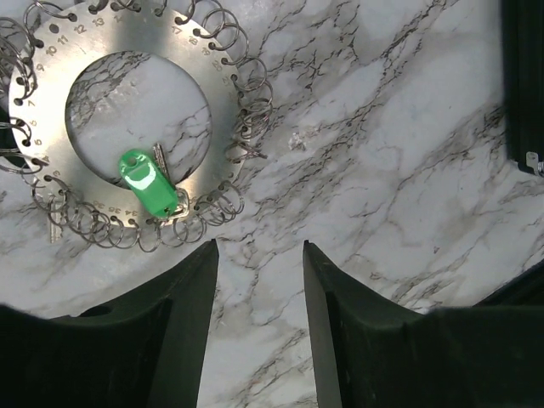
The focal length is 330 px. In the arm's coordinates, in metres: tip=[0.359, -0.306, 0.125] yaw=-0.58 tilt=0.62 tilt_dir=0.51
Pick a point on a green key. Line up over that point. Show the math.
Green key: at (154, 190)
Going straight down, the gripper lands at: (221, 189)
Error right in the picture ≈ -0.046 m
Error up in the picture ≈ 0.006 m
Picture right, in the arm's axes = (cos(yaw), sin(yaw)) = (cos(-0.58), sin(-0.58)) = (0.836, -0.548)
Picture up, in the arm's axes = (-sin(yaw), cos(yaw)) = (0.548, 0.836)
Move = error right × picture right + error up × picture up = -0.046 × (0.836, -0.548) + 0.006 × (0.548, 0.836) = (-0.035, 0.030) m
New position = tip + move = (0.359, -0.306) + (-0.035, 0.030) = (0.324, -0.276) m
Distance to move = √((-0.035)² + 0.030²) = 0.046 m
Lined up to begin with (within 0.02 m)? 0.046 ≥ 0.02, so no
